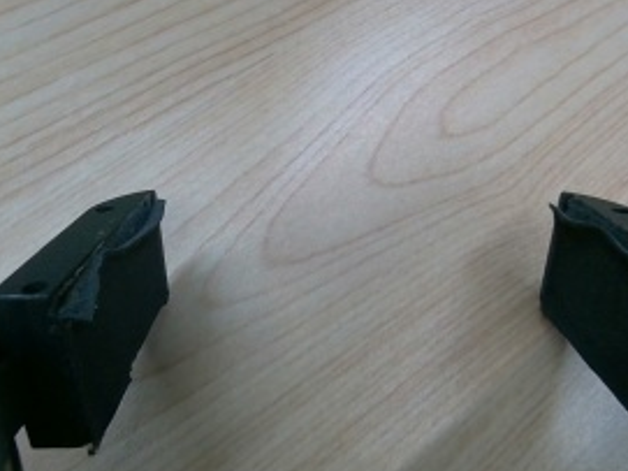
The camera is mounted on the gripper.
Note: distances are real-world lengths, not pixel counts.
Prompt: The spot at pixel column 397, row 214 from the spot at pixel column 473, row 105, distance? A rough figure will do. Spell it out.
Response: four centimetres

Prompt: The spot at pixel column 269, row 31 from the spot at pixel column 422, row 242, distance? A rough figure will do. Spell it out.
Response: seven centimetres

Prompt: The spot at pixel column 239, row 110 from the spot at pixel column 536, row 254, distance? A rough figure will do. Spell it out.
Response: eight centimetres

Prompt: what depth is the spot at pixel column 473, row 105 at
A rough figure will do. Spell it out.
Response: twelve centimetres

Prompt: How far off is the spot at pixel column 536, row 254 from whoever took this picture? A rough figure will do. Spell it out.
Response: eleven centimetres

